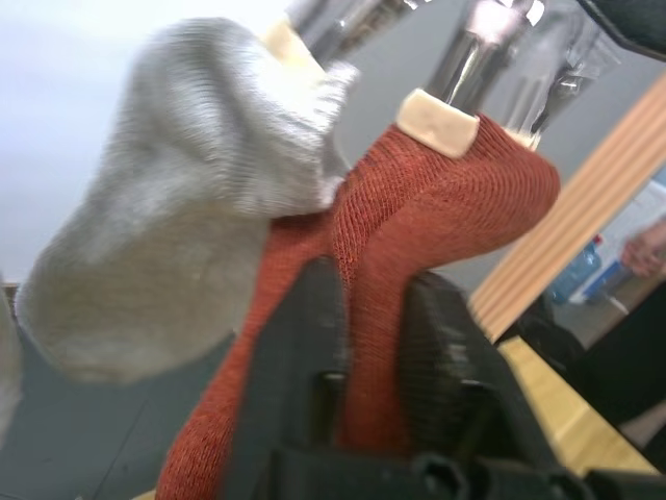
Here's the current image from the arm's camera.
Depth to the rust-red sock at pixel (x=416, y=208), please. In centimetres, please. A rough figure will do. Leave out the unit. 9
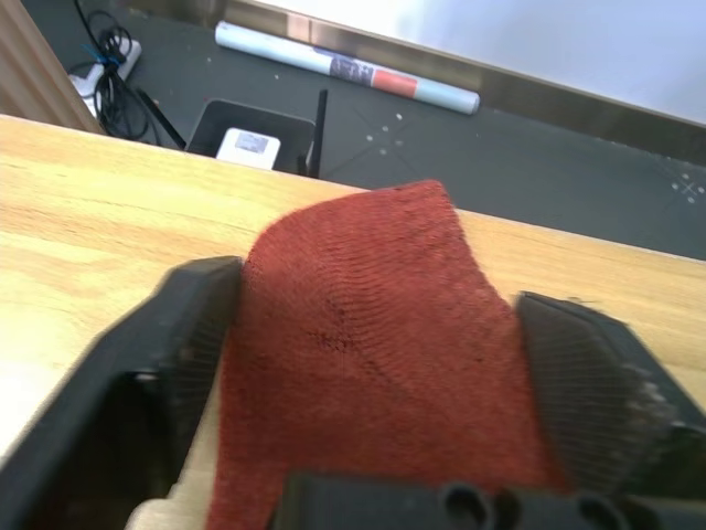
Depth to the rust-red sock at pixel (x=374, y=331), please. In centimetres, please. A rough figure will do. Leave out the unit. 10
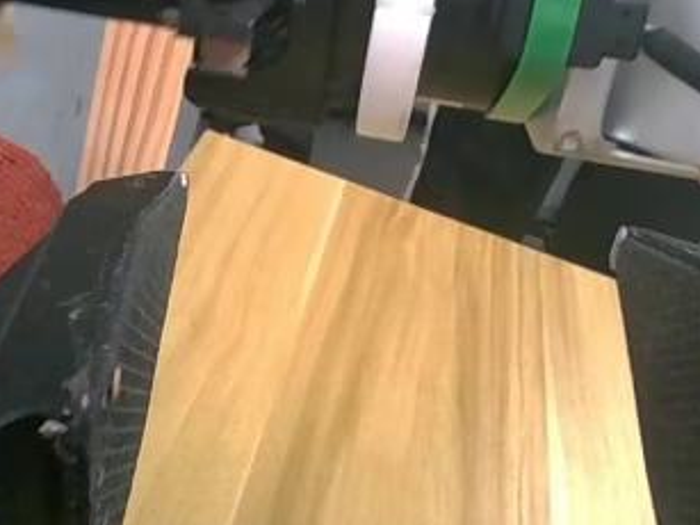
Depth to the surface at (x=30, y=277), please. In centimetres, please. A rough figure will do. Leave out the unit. 7
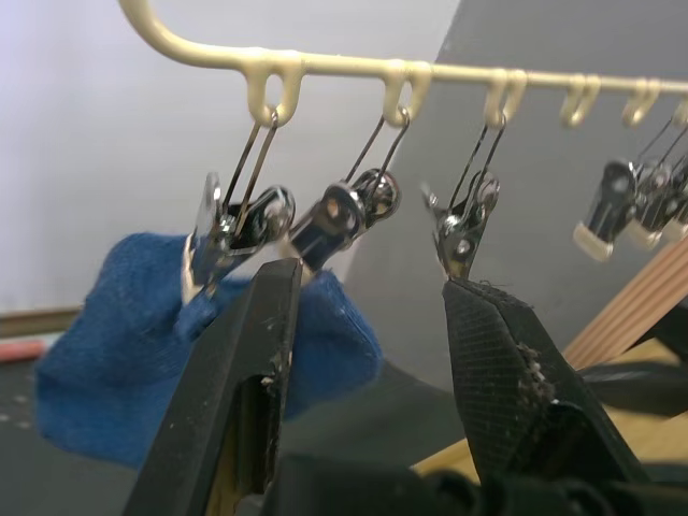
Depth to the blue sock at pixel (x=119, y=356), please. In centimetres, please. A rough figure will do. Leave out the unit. 12
